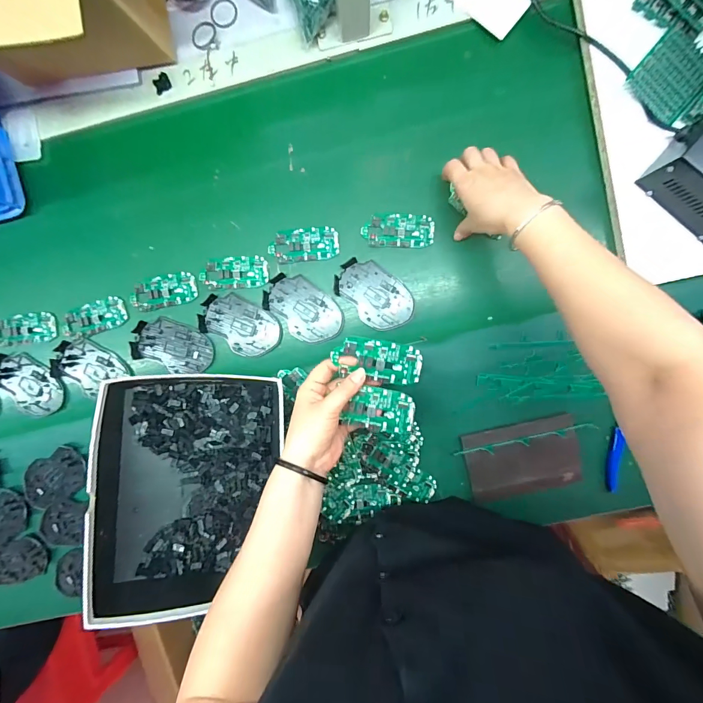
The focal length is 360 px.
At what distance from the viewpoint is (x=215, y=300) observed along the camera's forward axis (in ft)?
1.703

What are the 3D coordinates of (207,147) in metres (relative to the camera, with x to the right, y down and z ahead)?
(-0.199, -0.282, 0.500)

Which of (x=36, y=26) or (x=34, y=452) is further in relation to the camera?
(x=34, y=452)

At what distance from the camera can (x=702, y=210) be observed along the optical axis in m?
0.416

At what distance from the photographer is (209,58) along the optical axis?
19.25 inches

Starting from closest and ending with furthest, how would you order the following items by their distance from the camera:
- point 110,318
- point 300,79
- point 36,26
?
point 36,26 < point 300,79 < point 110,318

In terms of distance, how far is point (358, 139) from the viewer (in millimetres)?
509

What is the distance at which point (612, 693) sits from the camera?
6.00 inches

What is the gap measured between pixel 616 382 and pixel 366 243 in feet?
1.088

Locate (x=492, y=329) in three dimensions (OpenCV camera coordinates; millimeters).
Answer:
(193, -30, 495)

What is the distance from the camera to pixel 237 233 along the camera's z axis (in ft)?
1.728

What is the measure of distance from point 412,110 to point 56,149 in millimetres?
505

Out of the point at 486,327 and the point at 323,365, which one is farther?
the point at 486,327

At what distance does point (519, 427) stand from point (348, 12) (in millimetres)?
582

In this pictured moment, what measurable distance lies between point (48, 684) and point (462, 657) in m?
1.123

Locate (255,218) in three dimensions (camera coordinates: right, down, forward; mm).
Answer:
(-140, -194, 525)

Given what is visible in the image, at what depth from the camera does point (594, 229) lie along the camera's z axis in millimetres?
480

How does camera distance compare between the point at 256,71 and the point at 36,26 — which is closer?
the point at 36,26

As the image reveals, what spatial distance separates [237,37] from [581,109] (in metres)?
0.462

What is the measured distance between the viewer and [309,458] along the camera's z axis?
35.9 cm

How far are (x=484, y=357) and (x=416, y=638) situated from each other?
36.0 cm

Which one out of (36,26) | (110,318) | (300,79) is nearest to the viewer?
(36,26)

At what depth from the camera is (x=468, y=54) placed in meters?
0.474
